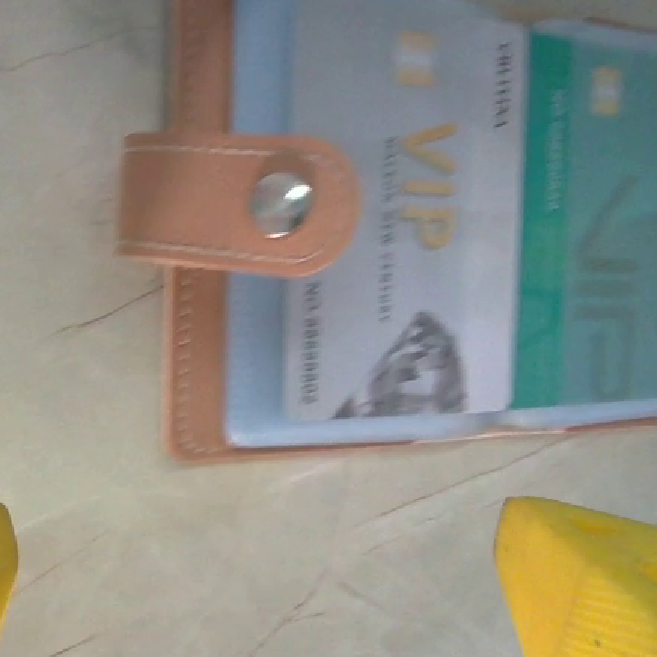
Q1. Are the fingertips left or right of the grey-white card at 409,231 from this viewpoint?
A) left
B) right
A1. A

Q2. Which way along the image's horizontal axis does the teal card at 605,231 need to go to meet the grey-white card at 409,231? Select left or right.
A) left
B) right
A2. A

